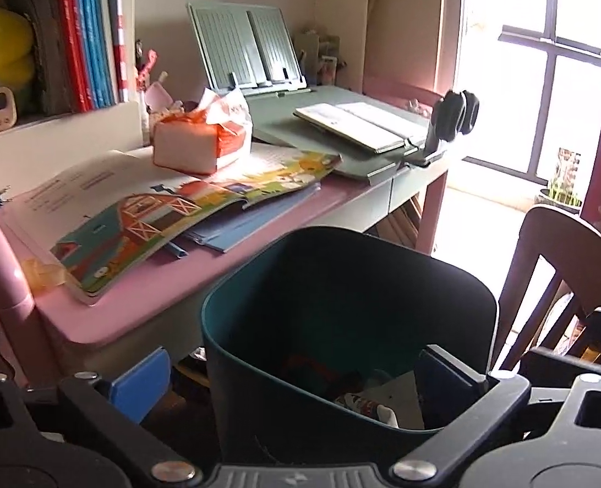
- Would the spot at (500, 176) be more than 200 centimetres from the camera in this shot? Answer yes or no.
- yes
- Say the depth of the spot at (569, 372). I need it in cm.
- approximately 13.1 centimetres
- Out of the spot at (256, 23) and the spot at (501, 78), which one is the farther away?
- the spot at (501, 78)
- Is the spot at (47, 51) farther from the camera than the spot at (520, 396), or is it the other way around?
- the spot at (47, 51)
